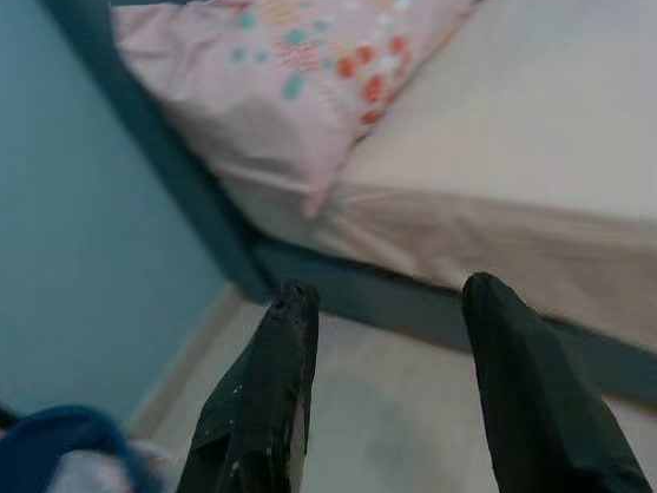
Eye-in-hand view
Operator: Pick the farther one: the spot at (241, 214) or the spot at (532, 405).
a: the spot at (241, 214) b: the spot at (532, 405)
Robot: a
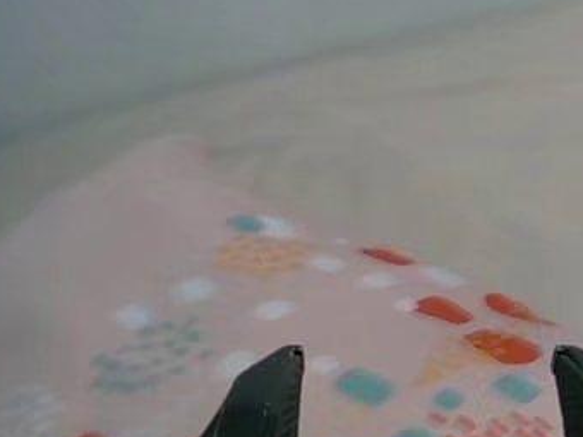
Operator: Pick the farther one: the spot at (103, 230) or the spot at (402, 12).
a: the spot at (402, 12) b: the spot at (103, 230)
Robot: a
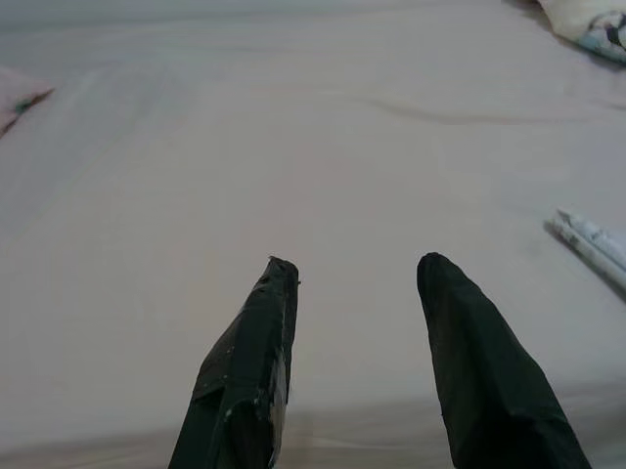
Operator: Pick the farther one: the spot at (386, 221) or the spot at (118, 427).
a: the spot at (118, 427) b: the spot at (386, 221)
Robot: b
